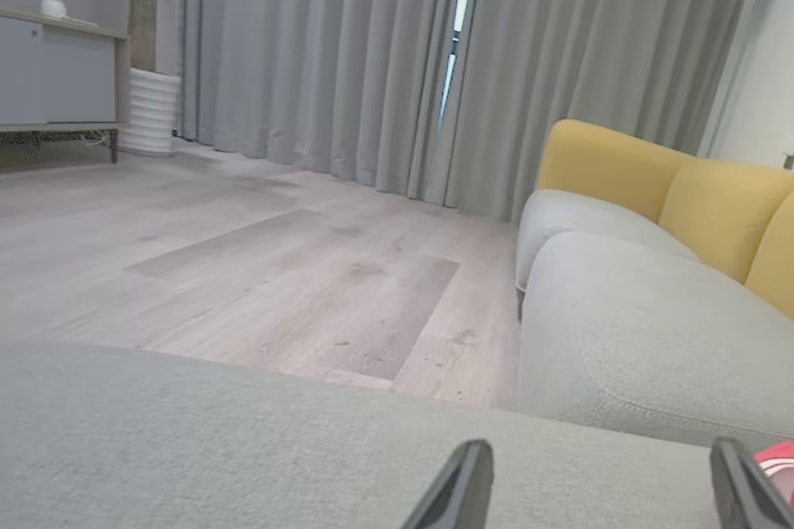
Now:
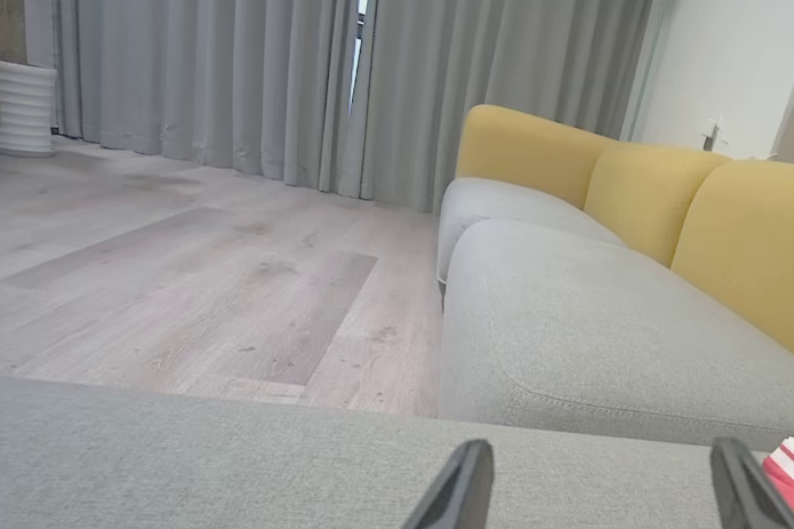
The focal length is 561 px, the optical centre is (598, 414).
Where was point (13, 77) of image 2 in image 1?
[143, 83]
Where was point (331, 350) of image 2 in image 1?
[416, 348]
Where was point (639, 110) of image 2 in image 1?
[719, 127]
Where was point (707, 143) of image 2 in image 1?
[788, 162]
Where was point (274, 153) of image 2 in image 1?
[368, 161]
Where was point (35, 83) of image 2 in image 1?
[162, 90]
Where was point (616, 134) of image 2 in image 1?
[694, 150]
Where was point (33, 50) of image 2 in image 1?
[161, 59]
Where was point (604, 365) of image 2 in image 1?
[686, 376]
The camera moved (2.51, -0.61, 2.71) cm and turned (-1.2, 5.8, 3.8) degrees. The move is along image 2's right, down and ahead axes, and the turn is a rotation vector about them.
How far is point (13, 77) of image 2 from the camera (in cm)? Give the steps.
Match in image 1: (143, 83)
Lens distortion: too large to triangulate
Depth ≈ 196.6 cm
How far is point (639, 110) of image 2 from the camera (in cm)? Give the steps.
Match in image 1: (719, 127)
Lens distortion: small
Without the rotation = (719, 127) rotated by (1.2, -5.8, -3.8) degrees = (642, 111)
Disparity in x = 642 - 639 = 3 px, too small to triangulate
Depth ≈ 305.2 cm
